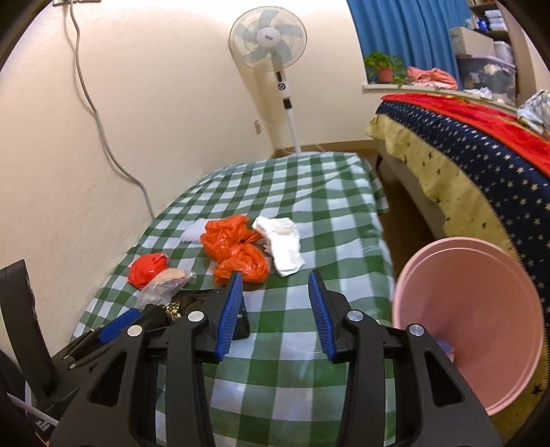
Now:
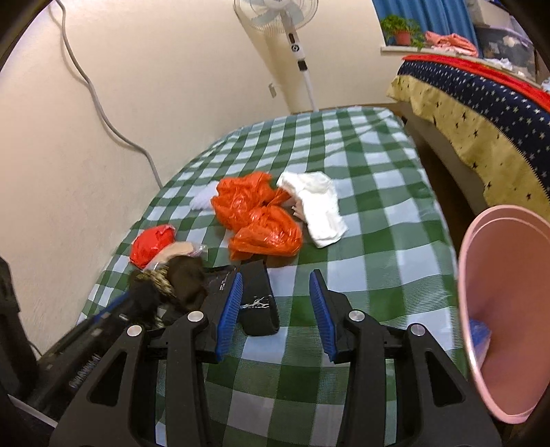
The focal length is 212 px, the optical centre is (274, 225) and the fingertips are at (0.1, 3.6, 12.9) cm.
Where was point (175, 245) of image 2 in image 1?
[169, 270]
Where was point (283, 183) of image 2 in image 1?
[257, 226]
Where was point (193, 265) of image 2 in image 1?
[184, 287]
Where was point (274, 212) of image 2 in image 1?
[249, 248]
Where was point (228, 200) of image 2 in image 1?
[214, 238]
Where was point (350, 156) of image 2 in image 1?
[315, 202]
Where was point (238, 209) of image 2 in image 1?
[222, 245]
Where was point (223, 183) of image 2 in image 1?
[210, 223]
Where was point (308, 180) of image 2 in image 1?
[277, 224]
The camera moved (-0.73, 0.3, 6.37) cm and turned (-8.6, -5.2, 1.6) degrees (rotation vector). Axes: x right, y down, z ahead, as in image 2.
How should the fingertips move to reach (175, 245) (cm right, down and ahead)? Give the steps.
Match in image 1: (169, 270)
Lens distortion: too large to triangulate
Depth by eye ≈ 22.3 cm
Right of the camera ≈ -11.4 cm
Down from the camera ≈ 2.2 cm
From the fingertips = (right, down, depth) − fingertips = (-11.4, 2.2, 22.3) − (0.1, 3.6, 12.9) = (-11.5, -1.4, 9.4) cm
Between the fingers? no
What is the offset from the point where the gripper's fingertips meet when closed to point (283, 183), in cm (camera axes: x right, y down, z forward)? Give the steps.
Match in image 1: (257, 226)
Lens distortion: too large to triangulate
Depth by eye ≈ 22.4 cm
Right of the camera ≈ 0.9 cm
Down from the camera ≈ -4.6 cm
From the fingertips = (right, down, depth) − fingertips = (0.9, -4.6, 22.4) − (0.1, 3.6, 12.9) = (0.8, -8.2, 9.5) cm
Between the fingers? no
